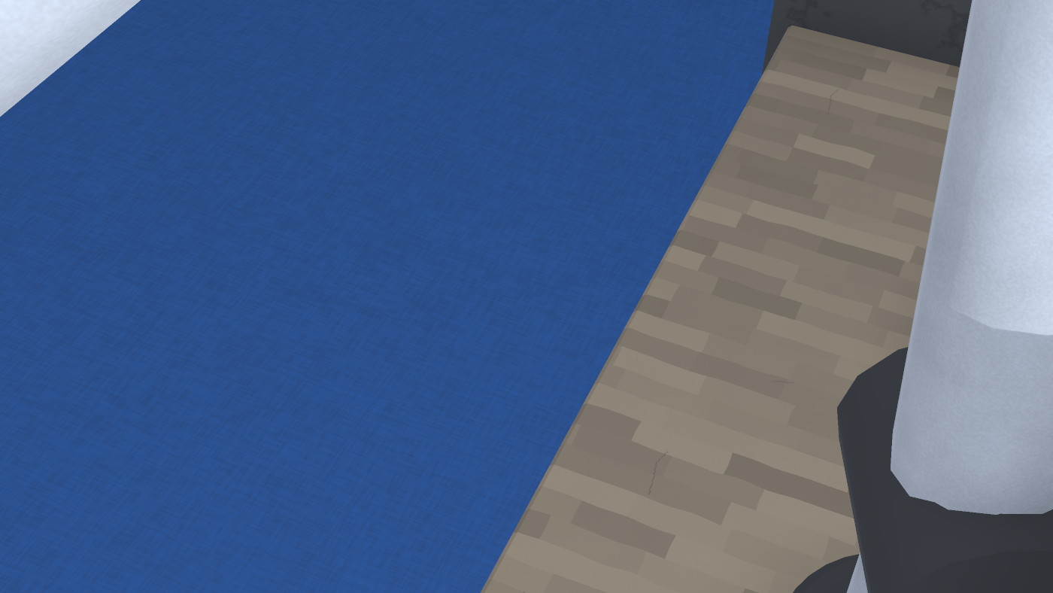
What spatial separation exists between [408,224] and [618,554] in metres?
1.521

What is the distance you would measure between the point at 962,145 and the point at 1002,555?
4.30 inches

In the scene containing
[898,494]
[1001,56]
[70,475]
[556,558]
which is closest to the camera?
[1001,56]

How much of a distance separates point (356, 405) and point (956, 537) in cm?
145.2

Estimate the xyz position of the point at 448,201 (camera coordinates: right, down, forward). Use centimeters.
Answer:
(-11.6, -14.2, 203.1)

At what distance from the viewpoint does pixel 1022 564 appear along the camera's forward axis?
0.332 m

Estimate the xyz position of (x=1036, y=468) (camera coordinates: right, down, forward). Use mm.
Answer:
(121, 41, 323)

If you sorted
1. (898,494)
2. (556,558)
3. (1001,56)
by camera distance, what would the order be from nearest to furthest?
(1001,56) < (898,494) < (556,558)

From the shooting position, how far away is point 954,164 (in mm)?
285

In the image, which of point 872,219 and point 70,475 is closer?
point 872,219

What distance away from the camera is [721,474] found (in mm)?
527

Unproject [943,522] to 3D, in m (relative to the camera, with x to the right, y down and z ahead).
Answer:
(0.104, 0.056, 0.341)

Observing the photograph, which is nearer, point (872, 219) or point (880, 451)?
point (880, 451)

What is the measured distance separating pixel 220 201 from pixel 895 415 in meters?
1.752

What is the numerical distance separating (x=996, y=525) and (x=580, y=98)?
1.916 m

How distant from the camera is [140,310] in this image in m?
1.863

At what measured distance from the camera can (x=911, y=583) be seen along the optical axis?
0.339 m

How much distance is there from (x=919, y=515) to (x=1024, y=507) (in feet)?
0.085

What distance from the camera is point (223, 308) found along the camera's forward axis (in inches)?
73.56

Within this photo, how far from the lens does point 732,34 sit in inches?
92.36

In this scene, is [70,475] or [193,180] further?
[193,180]

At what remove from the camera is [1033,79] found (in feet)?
0.829

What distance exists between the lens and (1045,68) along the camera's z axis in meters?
0.249
